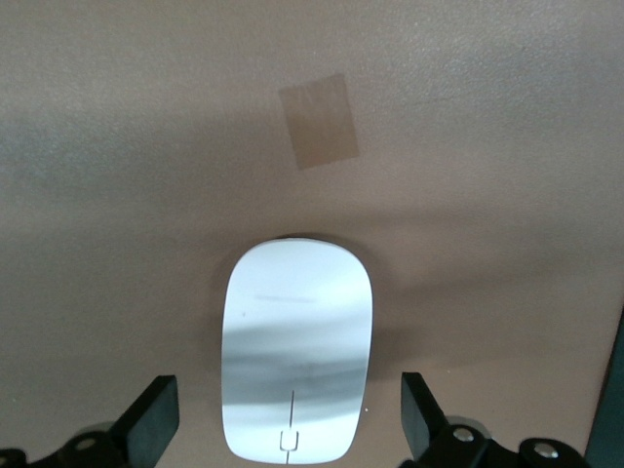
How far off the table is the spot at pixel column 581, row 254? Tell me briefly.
It's 0.0cm up.
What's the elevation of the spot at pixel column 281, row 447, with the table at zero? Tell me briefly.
Its height is 1.6cm.
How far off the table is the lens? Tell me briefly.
It's 14.8cm up.
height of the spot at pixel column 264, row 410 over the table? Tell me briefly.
It's 1.6cm up.
